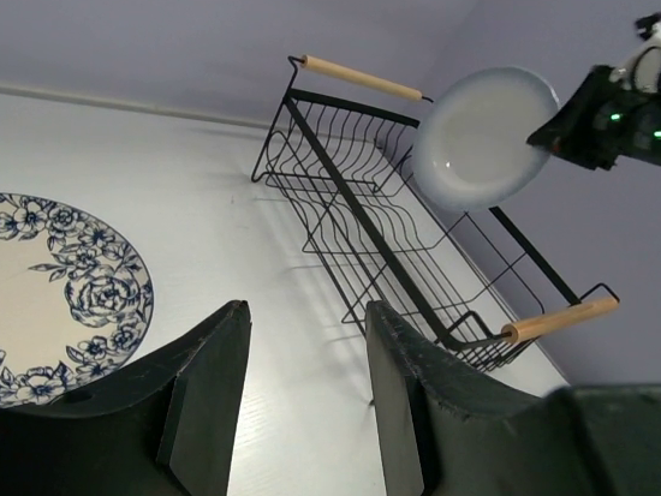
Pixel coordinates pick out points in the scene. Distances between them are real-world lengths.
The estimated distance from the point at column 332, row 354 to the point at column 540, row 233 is 51.2 centimeters.
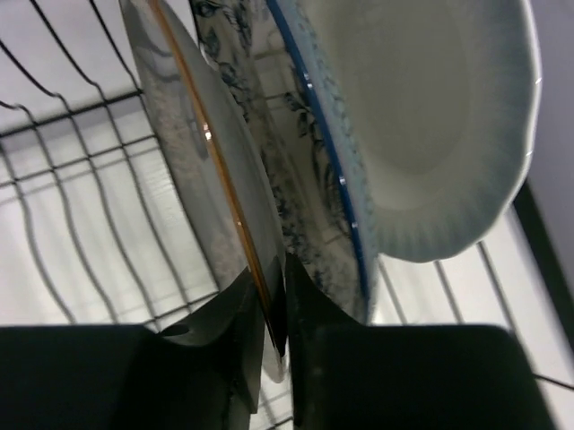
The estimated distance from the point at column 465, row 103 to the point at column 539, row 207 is 29.2 centimeters.
